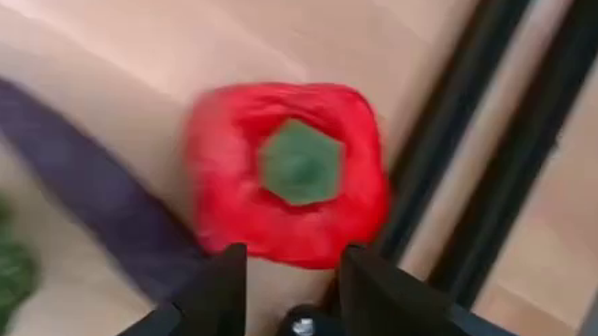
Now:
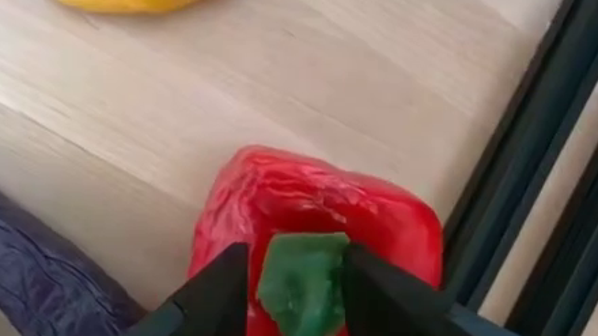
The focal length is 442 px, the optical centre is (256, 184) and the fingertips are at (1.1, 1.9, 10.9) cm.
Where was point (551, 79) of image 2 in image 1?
[492, 14]
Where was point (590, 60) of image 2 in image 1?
out of view
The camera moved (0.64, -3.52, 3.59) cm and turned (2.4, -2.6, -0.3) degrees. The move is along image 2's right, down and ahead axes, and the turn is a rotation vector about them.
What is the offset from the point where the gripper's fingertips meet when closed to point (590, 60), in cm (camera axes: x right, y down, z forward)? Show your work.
Match in image 1: out of view, so can't triangulate
Estimated depth ≈ 19.0 cm
Right of the camera ≈ 14.6 cm
Down from the camera ≈ -5.4 cm
From the fingertips = (right, down, depth) − fingertips = (14.6, -5.4, 19.0) − (1.1, 1.9, 10.9) = (13.5, -7.3, 8.1) cm
If I closed now, would that point be between the fingertips? no
